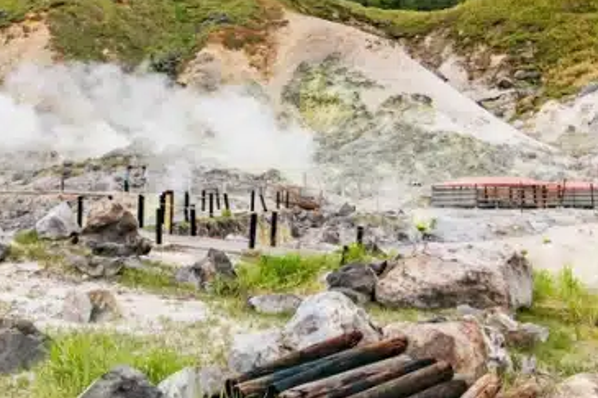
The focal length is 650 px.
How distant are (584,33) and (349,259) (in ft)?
137

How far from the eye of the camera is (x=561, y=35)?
157 ft

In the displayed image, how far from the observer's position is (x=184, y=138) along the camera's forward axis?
34.7 meters

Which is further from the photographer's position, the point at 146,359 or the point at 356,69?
the point at 356,69

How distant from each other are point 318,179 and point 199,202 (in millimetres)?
7386

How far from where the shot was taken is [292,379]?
4.15 m

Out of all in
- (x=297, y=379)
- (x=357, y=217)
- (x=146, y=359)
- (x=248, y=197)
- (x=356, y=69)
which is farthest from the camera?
(x=356, y=69)

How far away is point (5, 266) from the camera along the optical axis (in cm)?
1123

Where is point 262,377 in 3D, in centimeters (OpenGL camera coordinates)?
(-25, -108, -423)

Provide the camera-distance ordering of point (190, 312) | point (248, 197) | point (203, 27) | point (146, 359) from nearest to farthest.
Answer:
point (146, 359)
point (190, 312)
point (248, 197)
point (203, 27)

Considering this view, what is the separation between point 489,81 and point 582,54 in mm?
6178

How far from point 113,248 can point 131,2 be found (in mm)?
41493

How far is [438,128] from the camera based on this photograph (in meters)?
33.5

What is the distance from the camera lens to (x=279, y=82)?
3977cm

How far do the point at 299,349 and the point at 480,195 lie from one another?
79.2 feet

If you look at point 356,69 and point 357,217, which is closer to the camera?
point 357,217

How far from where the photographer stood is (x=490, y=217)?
940 inches

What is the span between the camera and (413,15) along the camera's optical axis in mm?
57641

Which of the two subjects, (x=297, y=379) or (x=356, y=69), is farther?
(x=356, y=69)

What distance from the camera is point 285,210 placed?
21594 millimetres

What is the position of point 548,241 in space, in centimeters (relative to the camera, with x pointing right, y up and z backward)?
(673, -104, -1900)

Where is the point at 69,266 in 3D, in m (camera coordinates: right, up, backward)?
(-4.06, -1.14, -11.36)

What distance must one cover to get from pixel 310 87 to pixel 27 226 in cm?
2224
